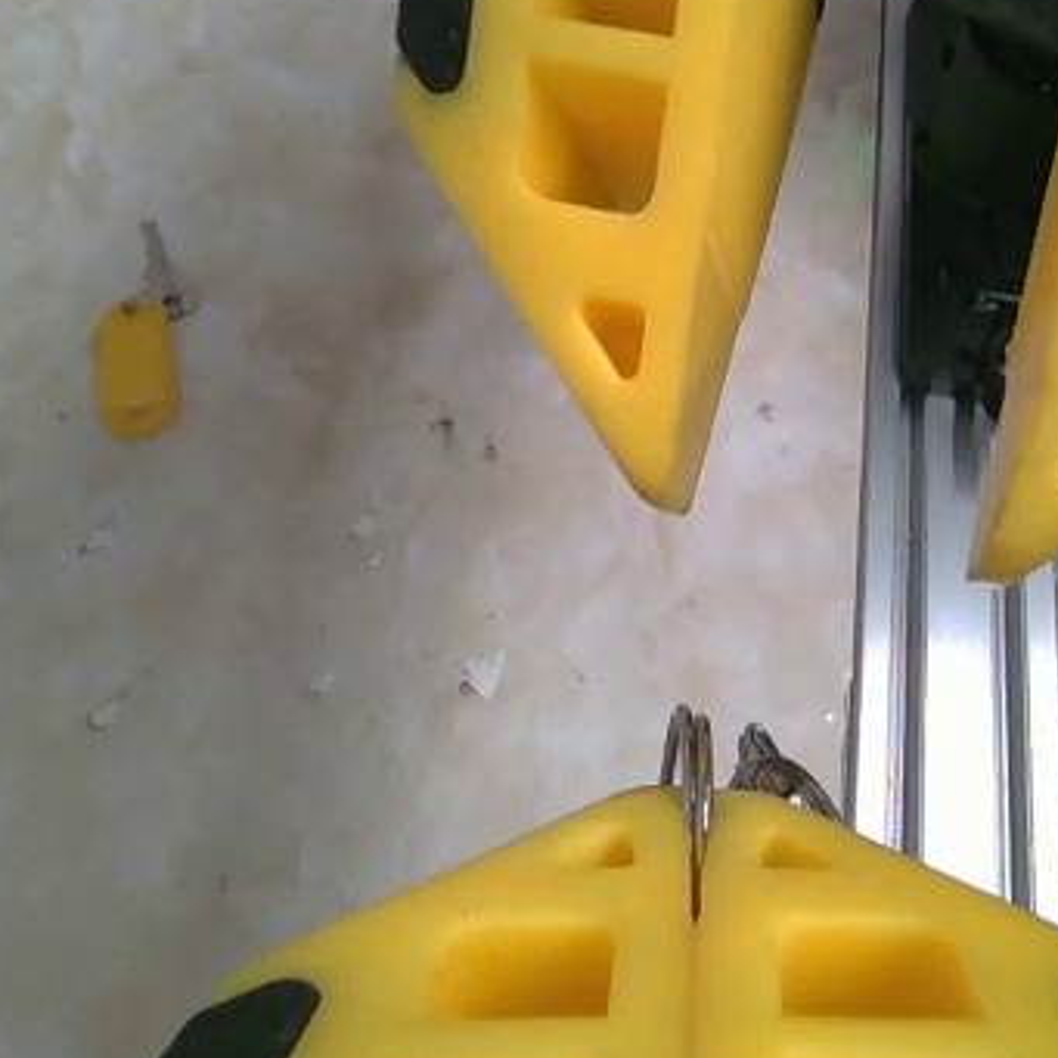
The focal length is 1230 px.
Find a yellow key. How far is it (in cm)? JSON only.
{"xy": [134, 364], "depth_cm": 36.9}
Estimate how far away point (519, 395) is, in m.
0.38
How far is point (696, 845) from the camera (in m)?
0.08
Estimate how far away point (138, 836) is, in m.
0.30
